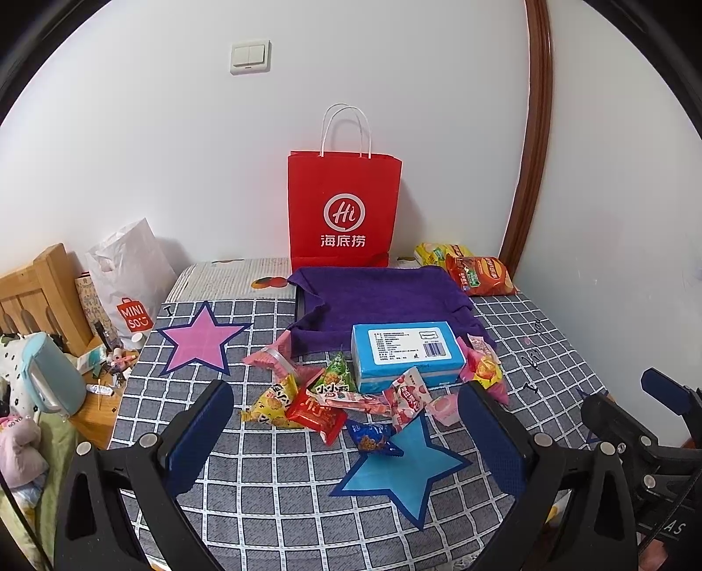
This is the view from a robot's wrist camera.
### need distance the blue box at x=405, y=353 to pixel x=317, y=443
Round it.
approx. 17 centimeters

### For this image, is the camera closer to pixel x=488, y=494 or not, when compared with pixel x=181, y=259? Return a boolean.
true

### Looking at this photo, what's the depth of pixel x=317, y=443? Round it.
approx. 30 centimeters

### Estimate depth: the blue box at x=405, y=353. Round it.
approx. 36 centimeters

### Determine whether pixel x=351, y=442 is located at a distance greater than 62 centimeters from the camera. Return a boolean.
false

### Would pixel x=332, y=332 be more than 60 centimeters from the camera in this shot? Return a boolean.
false

